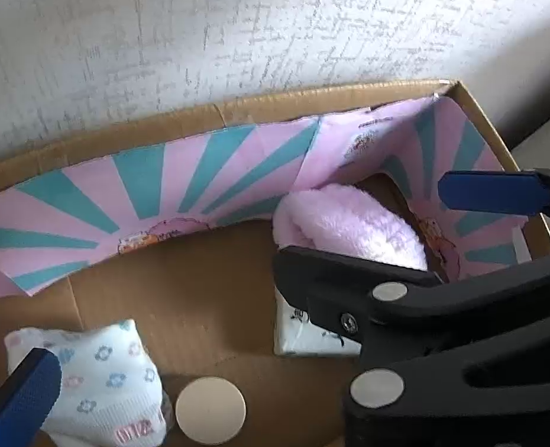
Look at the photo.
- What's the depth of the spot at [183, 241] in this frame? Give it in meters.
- 0.211 meters
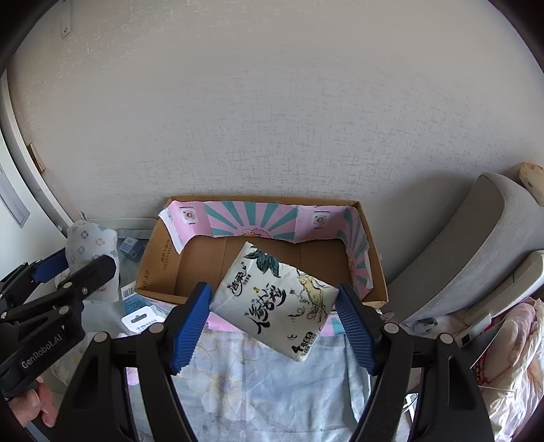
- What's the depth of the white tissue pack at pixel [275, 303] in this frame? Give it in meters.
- 0.103 meters
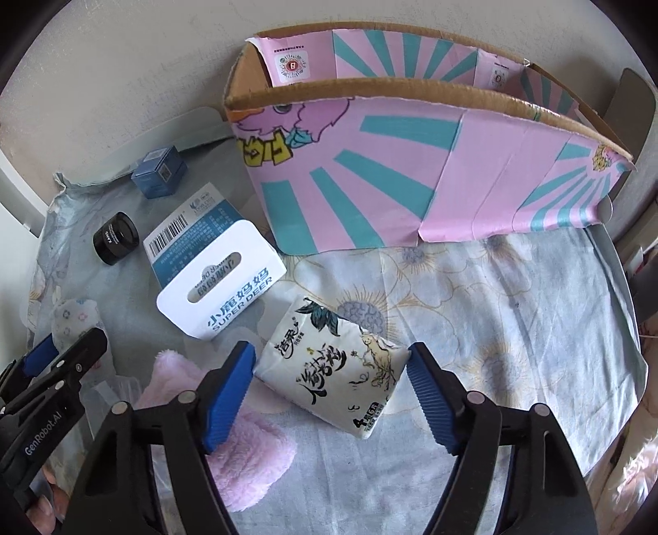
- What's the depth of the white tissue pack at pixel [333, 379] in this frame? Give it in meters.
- 0.103 meters
